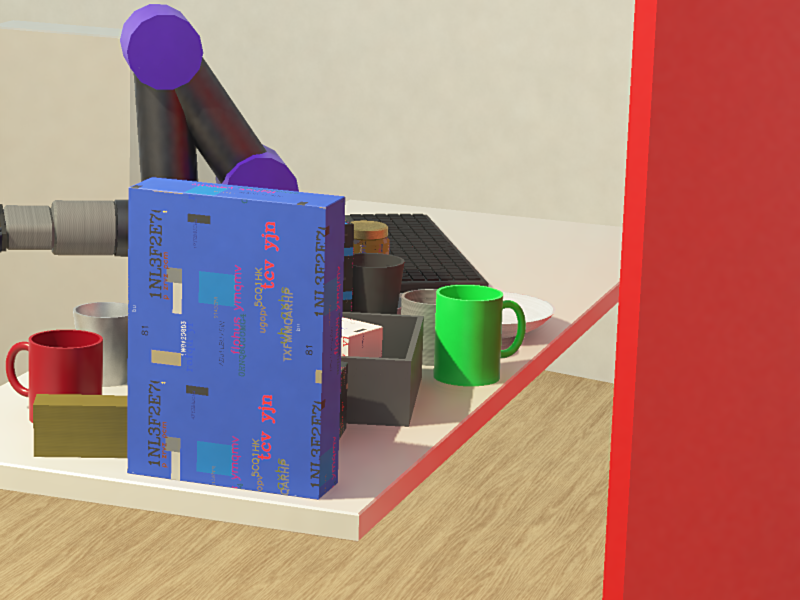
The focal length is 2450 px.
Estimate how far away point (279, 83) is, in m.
6.448
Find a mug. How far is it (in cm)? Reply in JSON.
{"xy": [59, 364], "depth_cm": 261.8}
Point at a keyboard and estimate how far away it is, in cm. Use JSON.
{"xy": [424, 252], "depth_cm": 344.0}
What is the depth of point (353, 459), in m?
2.564
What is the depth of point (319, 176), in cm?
643.7
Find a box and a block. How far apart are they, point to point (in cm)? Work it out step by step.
Box: at (235, 336), depth ~ 242.1 cm
Block: at (80, 426), depth ~ 253.3 cm
Gap in the image plane ~ 19.3 cm
Depth gap = 253.3 - 242.1 = 11.2 cm
Total distance = sqrt(gap in the image plane**2 + depth gap**2) = sqrt(19.3**2 + 11.2**2) = 22.3 cm
